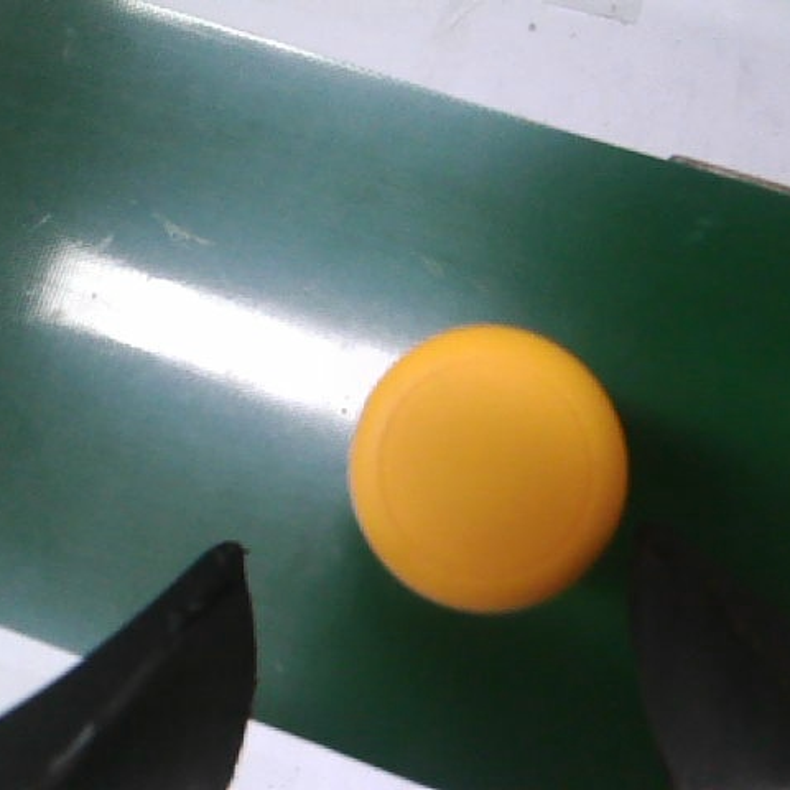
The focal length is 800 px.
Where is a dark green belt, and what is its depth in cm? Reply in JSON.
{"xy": [158, 198], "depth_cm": 18.8}
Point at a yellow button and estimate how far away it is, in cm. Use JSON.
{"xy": [491, 464], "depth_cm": 11.2}
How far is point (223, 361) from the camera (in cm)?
18.4
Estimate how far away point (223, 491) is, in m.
0.181
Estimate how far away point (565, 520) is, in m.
0.110
